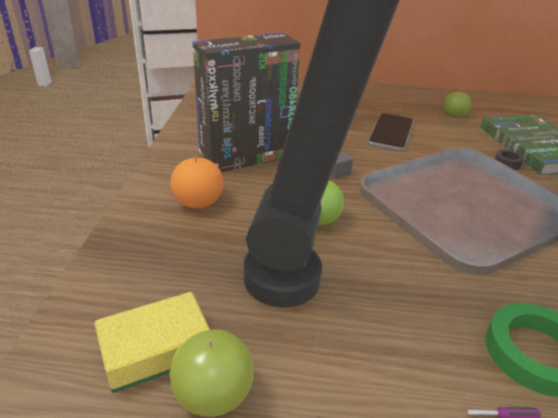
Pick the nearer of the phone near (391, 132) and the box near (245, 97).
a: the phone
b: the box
b
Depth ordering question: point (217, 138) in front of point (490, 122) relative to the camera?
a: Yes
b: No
a
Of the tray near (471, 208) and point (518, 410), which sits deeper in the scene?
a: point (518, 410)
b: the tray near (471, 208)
b
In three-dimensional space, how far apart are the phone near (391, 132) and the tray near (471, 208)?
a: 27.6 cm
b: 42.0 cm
a
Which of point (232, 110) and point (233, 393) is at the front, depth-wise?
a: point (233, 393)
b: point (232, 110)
a
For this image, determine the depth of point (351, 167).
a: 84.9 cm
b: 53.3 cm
a
